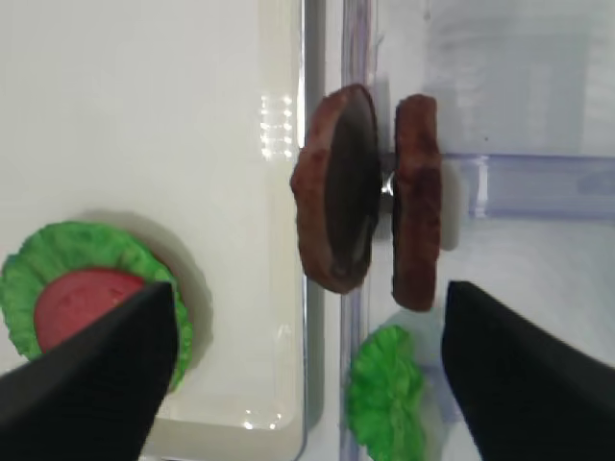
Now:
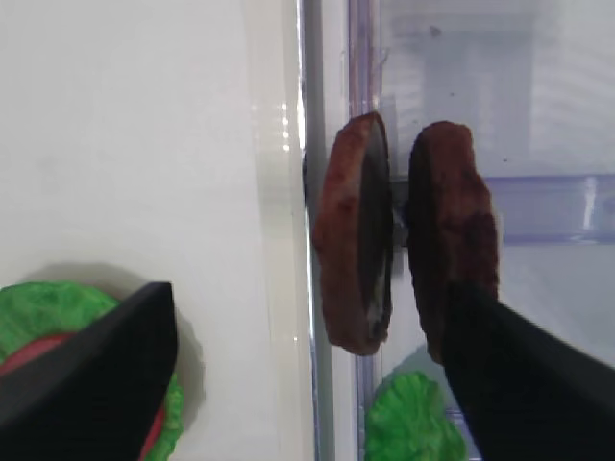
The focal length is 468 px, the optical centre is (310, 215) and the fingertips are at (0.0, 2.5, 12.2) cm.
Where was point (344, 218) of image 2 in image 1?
[315, 166]
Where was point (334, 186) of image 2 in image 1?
[311, 140]
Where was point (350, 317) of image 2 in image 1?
[318, 251]
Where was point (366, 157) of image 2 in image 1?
[342, 119]
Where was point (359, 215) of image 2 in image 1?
[329, 165]
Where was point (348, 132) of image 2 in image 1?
[331, 98]
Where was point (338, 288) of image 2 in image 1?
[309, 225]
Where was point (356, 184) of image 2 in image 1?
[329, 140]
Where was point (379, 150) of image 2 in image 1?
[364, 119]
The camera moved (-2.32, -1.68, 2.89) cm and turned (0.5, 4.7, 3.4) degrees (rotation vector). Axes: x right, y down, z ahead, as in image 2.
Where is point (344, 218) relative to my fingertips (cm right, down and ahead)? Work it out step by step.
Match in image 1: (315, 166)
Lens distortion: small
Without the rotation = (315, 166) rotated by (-0.5, -4.7, -3.4) degrees = (274, 171)
Disparity in x = 274 − 344 = -70 px
Pixels from centre = 274 − 310 = -36 px
Depth = (focal length × move right − pixels from centre × move ahead) ÷ disparity = (468 × (-2.32) − (-36) × 2.89) ÷ (-70) = (-1085.76 − (-104.04)) ÷ (-70) = -981.72 ÷ (-70) = 14.0 cm
Right of the camera = (x − centre x) × depth ÷ focal length = (344 − 310) × 14.0 ÷ 468 = 1.0 cm
Down from the camera = (y − centre y) × depth ÷ focal length = (218 − 215) × 14.0 ÷ 468 = 0.1 cm
Offset = (right, down, depth) − fingertips = (1.0, 0.1, 14.0) − (0.0, 2.5, 12.2) = (1.0, -2.4, 1.8) cm
Would the fingertips close on that exact spot? no
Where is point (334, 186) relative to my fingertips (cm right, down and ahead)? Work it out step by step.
Match in image 1: (311, 140)
Lens distortion: small
Without the rotation = (311, 140) rotated by (-0.5, -4.7, -3.4) degrees = (268, 145)
Disparity in x = 268 − 334 = -66 px
Pixels from centre = 268 − 310 = -42 px
Depth = (focal length × move right − pixels from centre × move ahead) ÷ disparity = (468 × (-2.32) − (-42) × 2.89) ÷ (-66) = (-1085.76 − (-121.38)) ÷ (-66) = -964.38 ÷ (-66) = 14.6 cm
Right of the camera = (x − centre x) × depth ÷ focal length = (334 − 310) × 14.6 ÷ 468 = 0.7 cm
Down from the camera = (y − centre y) × depth ÷ focal length = (186 − 215) × 14.6 ÷ 468 = -0.9 cm
Offset = (right, down, depth) − fingertips = (0.7, -0.9, 14.6) − (0.0, 2.5, 12.2) = (0.7, -3.4, 2.4) cm
Would the fingertips close on that exact spot? no
